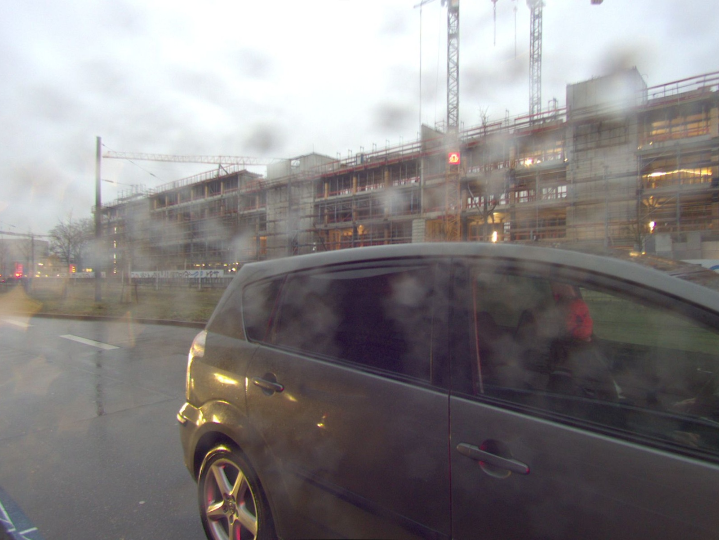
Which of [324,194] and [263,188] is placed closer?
[324,194]

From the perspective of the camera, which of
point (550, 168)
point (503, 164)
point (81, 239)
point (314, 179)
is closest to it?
point (503, 164)

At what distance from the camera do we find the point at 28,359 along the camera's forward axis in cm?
778

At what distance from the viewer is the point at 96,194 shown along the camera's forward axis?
26667 mm

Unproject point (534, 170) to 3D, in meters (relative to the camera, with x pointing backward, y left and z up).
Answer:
(-45.05, -17.35, 9.64)

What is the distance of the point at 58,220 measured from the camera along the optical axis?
29.5 meters

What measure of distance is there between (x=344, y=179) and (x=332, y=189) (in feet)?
17.0

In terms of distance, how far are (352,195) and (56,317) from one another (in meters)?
48.2

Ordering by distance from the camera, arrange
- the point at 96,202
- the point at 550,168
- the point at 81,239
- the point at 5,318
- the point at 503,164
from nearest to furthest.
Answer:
the point at 503,164 → the point at 5,318 → the point at 96,202 → the point at 81,239 → the point at 550,168

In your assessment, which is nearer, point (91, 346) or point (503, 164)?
point (91, 346)

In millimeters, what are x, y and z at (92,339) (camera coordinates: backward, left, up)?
(-10207, 6179, -1548)

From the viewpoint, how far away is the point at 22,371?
6816 mm

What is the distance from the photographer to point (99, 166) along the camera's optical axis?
2693 centimetres

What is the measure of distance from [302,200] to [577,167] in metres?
38.1

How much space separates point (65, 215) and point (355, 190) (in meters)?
37.1

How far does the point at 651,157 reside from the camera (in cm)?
3704

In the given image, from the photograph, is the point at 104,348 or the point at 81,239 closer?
the point at 104,348

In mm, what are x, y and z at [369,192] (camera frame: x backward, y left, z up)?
(-58568, -1325, 9795)

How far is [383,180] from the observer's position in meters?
64.2

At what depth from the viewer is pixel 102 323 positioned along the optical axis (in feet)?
44.8

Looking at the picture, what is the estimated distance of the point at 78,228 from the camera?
98.6ft

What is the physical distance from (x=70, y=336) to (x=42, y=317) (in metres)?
6.09

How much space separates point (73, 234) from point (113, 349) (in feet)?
84.7
